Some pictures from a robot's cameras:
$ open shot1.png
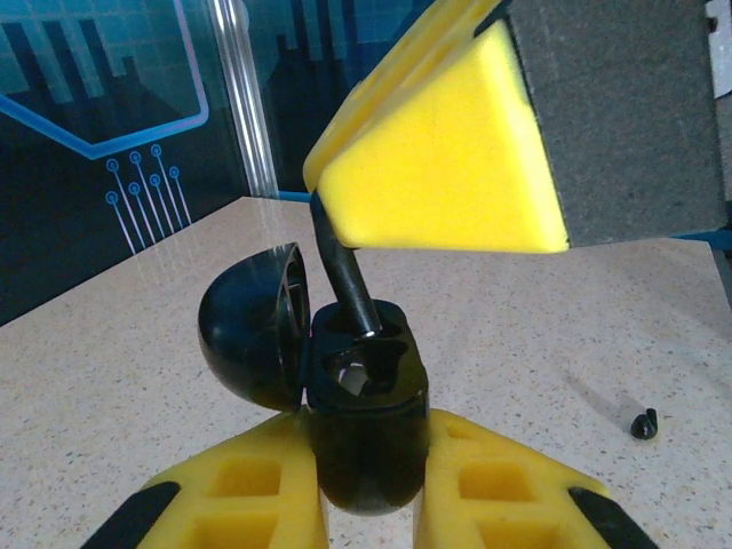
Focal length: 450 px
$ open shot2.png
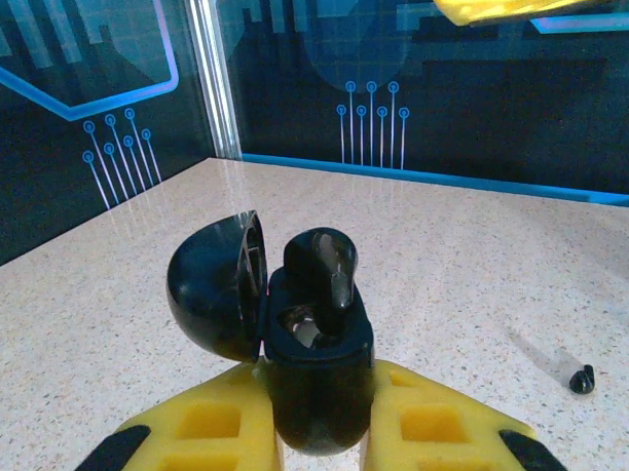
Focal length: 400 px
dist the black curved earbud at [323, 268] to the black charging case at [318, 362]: 2 cm
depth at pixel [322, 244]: 8 cm
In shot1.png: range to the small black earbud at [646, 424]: 29 cm
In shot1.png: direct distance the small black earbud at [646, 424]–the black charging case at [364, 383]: 29 cm
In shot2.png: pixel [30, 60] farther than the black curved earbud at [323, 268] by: 43 cm
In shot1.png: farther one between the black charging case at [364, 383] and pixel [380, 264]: pixel [380, 264]
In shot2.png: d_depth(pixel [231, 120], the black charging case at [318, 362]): 73 cm
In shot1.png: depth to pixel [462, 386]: 35 cm
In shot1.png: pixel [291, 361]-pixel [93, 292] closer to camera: pixel [291, 361]
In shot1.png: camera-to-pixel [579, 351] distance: 37 cm
